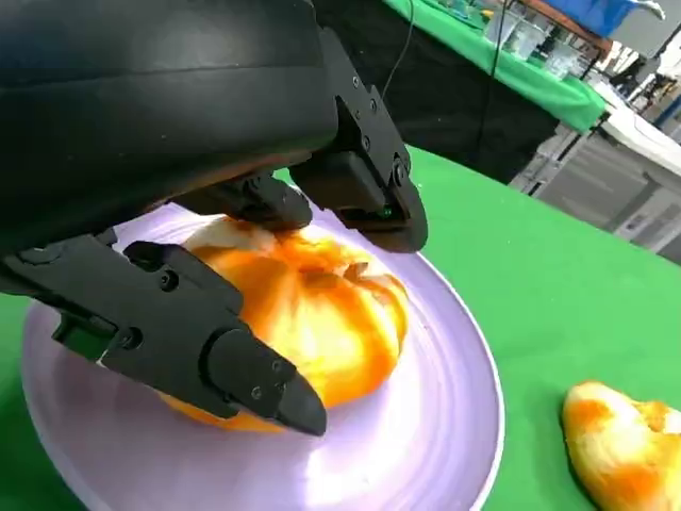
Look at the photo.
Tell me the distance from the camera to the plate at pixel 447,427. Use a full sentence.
Seen from the camera, the plate at pixel 447,427 lies at a depth of 19 cm.

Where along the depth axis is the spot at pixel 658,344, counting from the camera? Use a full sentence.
The spot at pixel 658,344 appears at a camera distance of 35 cm.

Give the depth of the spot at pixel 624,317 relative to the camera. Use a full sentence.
The spot at pixel 624,317 is at a depth of 36 cm.

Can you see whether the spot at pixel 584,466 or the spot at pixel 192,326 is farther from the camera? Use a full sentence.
Comparing how far the spot at pixel 584,466 and the spot at pixel 192,326 are from the camera, the farther is the spot at pixel 584,466.

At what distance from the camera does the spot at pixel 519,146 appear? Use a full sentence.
In this image, the depth of the spot at pixel 519,146 is roughly 90 cm.

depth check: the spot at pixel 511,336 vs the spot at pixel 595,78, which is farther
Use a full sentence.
From the camera's viewpoint, the farther of the spot at pixel 511,336 and the spot at pixel 595,78 is the spot at pixel 595,78.

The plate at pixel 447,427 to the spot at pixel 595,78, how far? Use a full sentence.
The real-world distance between the plate at pixel 447,427 and the spot at pixel 595,78 is approximately 120 cm.

